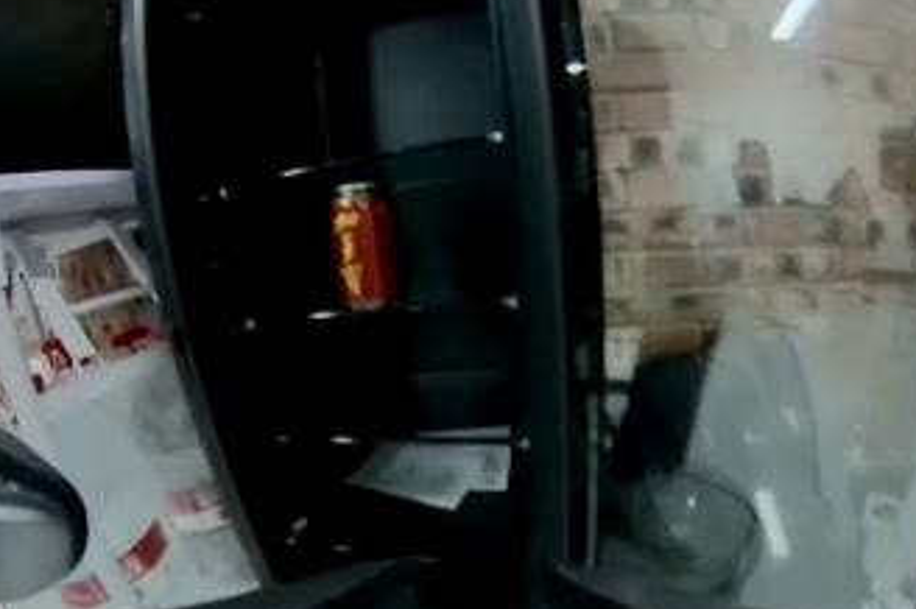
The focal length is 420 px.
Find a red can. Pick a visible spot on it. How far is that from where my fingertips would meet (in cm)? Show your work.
Where the fingertips would meet: pixel (440, 567), depth ≈ 10.7 cm
Red can: pixel (367, 258), depth ≈ 37.9 cm
Forward = object depth − fingertip depth = 37.9 − 10.7 = 27.2 cm
Right of the fingertips ≈ -8.5 cm
Down from the fingertips ≈ -15.6 cm
Total distance = √(forward² + right² + down²) = √(27.2² + (-8.5)² + (-15.6)²) = 32.5 cm
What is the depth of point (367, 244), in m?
0.375
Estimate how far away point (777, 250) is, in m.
0.571
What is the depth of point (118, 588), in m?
0.481
